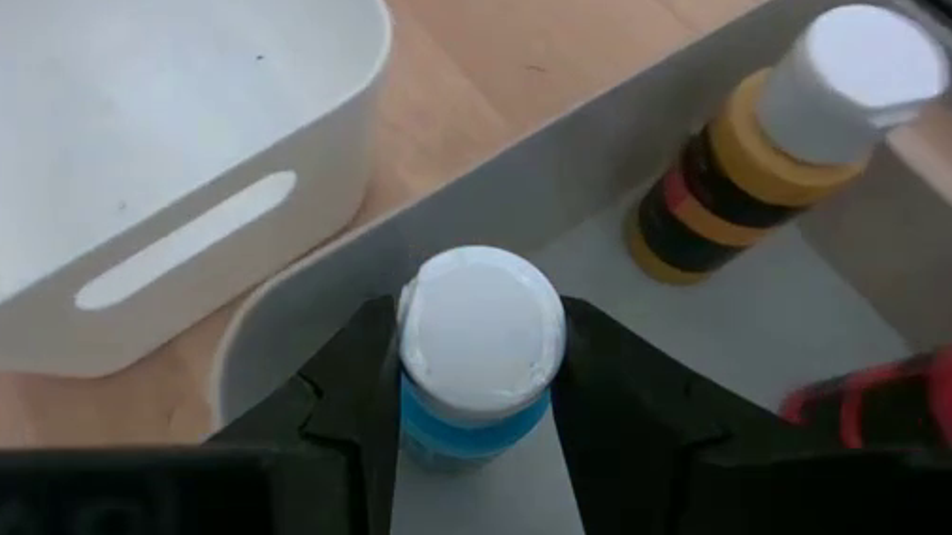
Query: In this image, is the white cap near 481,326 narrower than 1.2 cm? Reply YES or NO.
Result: NO
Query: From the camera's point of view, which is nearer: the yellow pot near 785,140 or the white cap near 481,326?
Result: the white cap
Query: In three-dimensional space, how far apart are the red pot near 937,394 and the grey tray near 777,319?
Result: 7.4 cm
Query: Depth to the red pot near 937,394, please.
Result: 12.6 cm
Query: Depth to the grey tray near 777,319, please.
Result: 19.9 cm
